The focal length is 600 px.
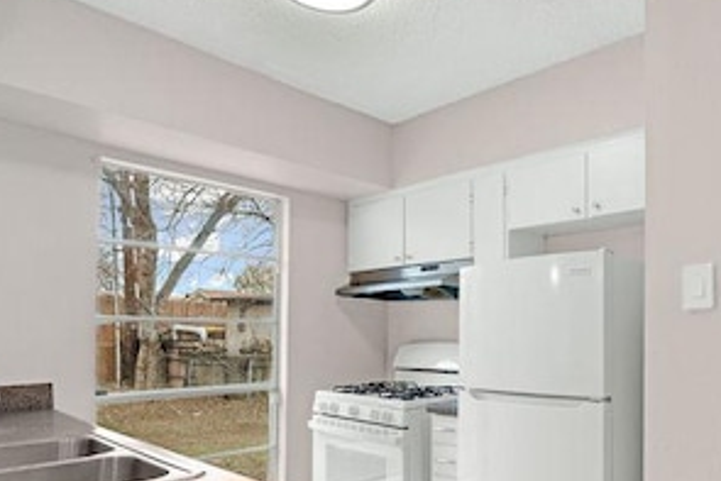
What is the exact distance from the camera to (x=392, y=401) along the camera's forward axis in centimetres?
278

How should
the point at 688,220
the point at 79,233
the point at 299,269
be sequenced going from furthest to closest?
1. the point at 299,269
2. the point at 79,233
3. the point at 688,220

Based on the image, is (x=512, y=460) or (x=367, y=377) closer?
(x=512, y=460)

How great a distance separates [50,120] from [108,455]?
166cm

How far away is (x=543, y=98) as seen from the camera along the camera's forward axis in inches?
108

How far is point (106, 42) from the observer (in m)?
2.72

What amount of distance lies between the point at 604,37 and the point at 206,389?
8.46 ft

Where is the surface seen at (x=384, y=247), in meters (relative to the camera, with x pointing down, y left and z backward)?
(0.06, -0.18, -3.55)

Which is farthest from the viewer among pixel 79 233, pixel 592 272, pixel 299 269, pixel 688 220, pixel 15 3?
pixel 299 269

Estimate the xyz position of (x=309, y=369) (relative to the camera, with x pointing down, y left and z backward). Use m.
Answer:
(0.76, 0.25, -3.55)

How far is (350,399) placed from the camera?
2.97 m

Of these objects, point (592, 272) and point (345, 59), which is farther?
point (345, 59)

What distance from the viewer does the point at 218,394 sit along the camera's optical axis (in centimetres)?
339

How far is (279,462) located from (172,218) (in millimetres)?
1415

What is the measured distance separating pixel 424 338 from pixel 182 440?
138 centimetres

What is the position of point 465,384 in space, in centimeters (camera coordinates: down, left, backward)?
(56, -42, -226)

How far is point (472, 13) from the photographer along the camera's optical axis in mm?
2391

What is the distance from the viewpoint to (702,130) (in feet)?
5.19

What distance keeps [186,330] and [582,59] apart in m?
2.35

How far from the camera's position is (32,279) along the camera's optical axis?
9.54ft

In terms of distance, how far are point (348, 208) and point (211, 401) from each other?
137cm

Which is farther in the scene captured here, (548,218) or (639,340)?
(548,218)

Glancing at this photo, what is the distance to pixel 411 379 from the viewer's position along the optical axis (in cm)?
355
